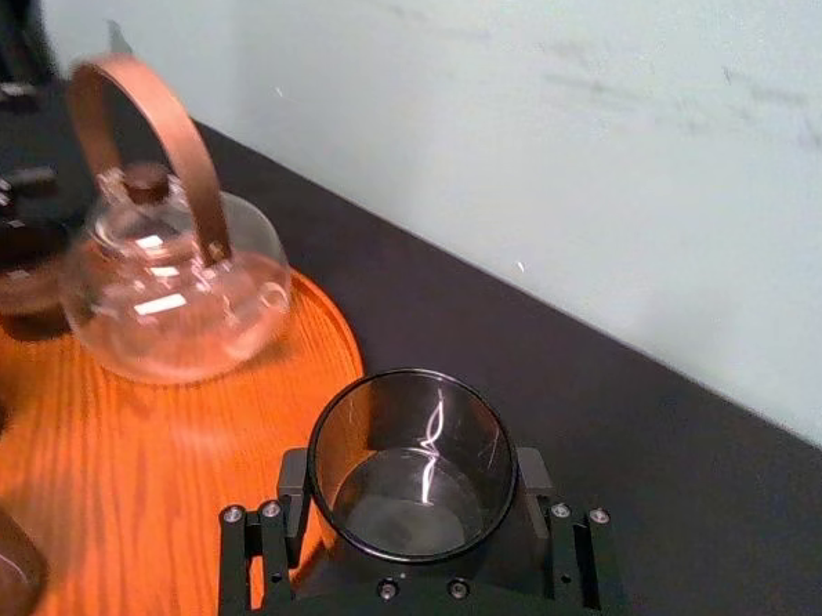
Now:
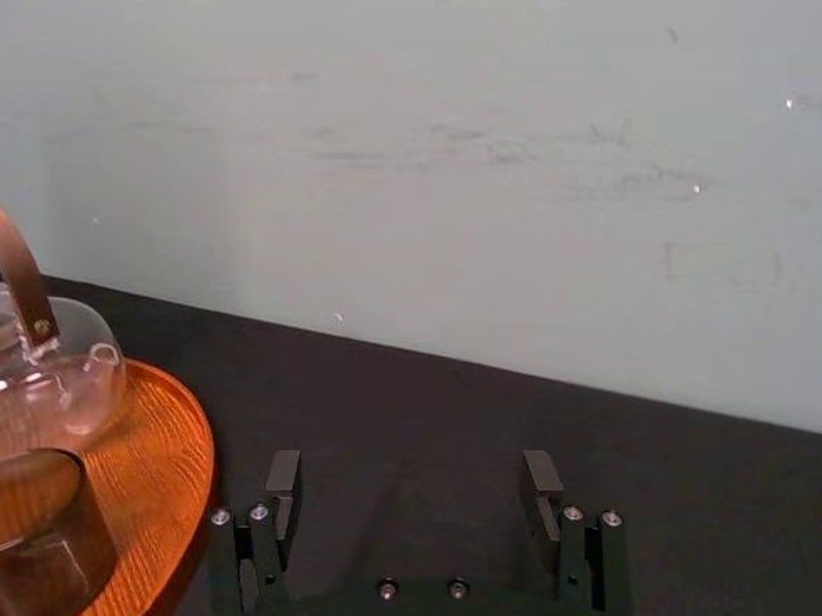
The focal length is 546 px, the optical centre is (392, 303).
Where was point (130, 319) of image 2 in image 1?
[300, 215]
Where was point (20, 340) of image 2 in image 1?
[195, 257]
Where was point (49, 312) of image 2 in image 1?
[224, 237]
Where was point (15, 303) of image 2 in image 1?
[194, 222]
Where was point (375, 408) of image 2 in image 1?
[541, 394]
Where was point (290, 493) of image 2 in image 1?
on the gripper
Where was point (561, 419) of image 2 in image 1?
[768, 477]
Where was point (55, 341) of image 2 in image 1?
[227, 263]
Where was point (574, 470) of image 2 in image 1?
[772, 556]
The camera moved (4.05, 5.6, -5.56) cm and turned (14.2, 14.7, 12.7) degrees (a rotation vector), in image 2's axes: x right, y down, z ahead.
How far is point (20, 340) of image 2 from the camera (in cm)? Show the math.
Same point in image 1: (195, 257)
Lens distortion: small
Without the rotation = (195, 257) rotated by (-14.2, -14.7, -12.7) degrees = (20, 466)
Shift in y = 466 − 340 = 126 px
Pixels from centre = 466 − 303 = 163 px
Depth = (focal length × move down − pixels from centre × move ahead) / shift = (546 × 5.6 − 163 × (-5.56)) / 126 = (3057.6 − (-906.28)) / 126 = 3963.88 / 126 = 31.5 cm
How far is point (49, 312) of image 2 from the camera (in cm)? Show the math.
Same point in image 1: (224, 237)
Lens distortion: small
Without the rotation = (224, 237) rotated by (-14.2, -14.7, -12.7) degrees = (55, 434)
Shift in y = 434 − 312 = 122 px
Pixels from centre = 434 − 303 = 131 px
Depth = (focal length × move down − pixels from centre × move ahead) / shift = (546 × 5.6 − 131 × (-5.56)) / 122 = (3057.6 − (-728.36)) / 122 = 3785.96 / 122 = 31.0 cm
